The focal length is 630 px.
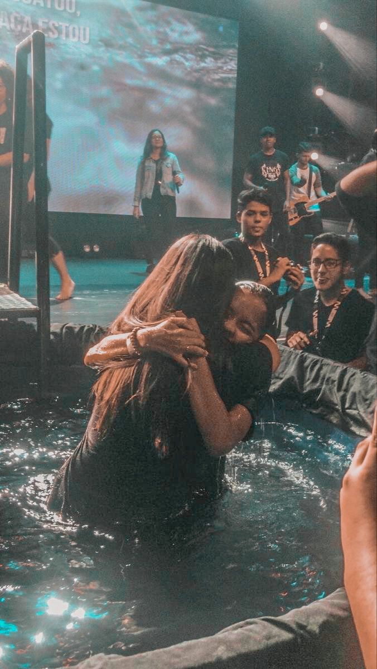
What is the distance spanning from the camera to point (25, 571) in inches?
85.4

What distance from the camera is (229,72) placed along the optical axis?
11.6 meters

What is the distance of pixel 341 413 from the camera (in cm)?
379

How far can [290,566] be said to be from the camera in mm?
2330

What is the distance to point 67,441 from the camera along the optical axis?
359 cm

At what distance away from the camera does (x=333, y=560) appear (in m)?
2.37

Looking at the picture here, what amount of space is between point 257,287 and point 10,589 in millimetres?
1298

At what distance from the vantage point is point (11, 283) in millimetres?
4578

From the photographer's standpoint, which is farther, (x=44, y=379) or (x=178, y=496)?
(x=44, y=379)

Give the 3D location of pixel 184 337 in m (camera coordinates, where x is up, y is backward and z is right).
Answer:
(-0.01, -1.79, -0.01)

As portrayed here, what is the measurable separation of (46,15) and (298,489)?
9.18 meters

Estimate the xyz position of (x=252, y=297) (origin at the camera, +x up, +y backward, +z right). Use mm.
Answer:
(122, -2102, 215)

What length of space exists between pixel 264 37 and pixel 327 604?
12440 millimetres

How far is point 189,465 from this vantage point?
83.1 inches

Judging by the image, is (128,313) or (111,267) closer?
(128,313)

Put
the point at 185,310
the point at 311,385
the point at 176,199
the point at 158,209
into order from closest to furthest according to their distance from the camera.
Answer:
the point at 185,310 → the point at 311,385 → the point at 158,209 → the point at 176,199

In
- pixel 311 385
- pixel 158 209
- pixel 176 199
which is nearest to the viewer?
pixel 311 385

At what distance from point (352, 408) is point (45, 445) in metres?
1.78

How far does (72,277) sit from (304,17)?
7.25m

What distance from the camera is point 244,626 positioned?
55.6 inches

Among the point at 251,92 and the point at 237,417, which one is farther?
the point at 251,92

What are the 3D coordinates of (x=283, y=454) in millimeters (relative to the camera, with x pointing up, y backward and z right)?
(-682, -3584, 539)

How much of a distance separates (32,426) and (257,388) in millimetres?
2094
